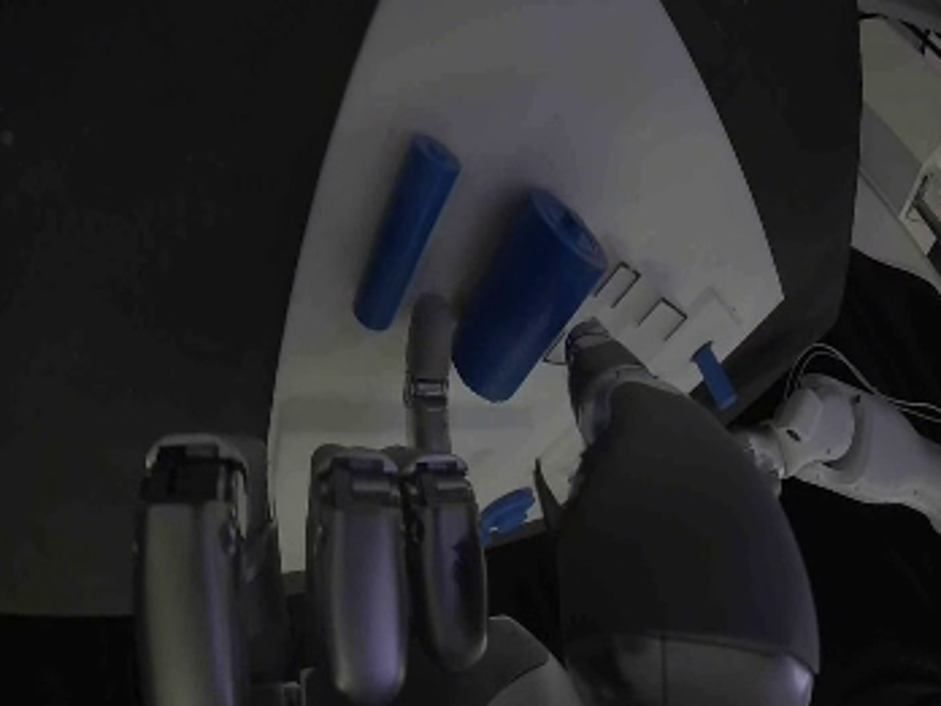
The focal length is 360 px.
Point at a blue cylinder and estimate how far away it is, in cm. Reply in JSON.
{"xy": [547, 263], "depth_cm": 10.3}
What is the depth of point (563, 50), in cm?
7.9
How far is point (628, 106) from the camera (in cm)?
9.8
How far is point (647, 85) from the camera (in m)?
0.093
